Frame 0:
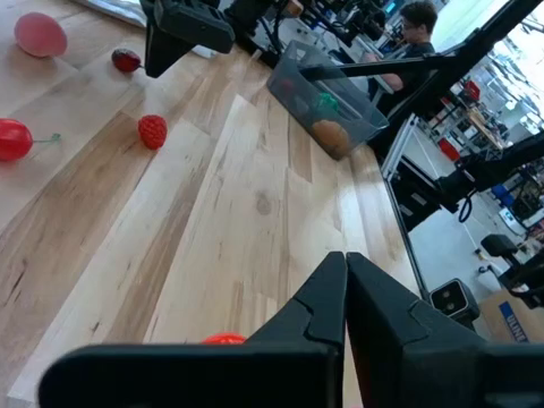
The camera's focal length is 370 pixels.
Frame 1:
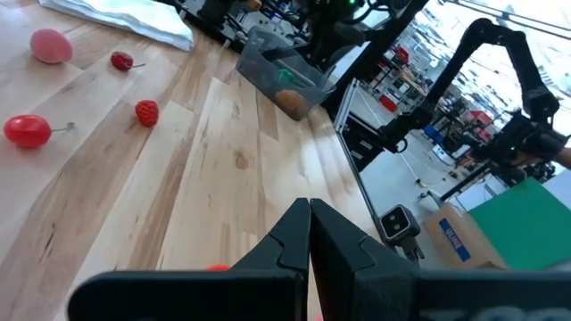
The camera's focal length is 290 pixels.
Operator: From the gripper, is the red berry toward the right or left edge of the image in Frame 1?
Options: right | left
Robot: left
